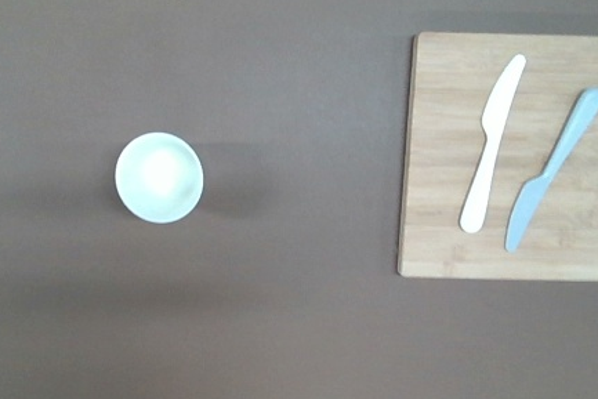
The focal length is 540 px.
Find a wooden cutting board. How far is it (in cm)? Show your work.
Location: (589, 234)
Edges: (547, 280), (553, 37)
Size in the image = √((553 − 547)² + (280 − 37)²) = 243 px
Real size ≈ 23.7 cm
Depth = focal length × real size / size in the image = 540 × 23.7 / 243 = 52.7 cm
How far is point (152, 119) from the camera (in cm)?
52.8
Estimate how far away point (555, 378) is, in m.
0.59
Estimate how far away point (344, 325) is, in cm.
57.2
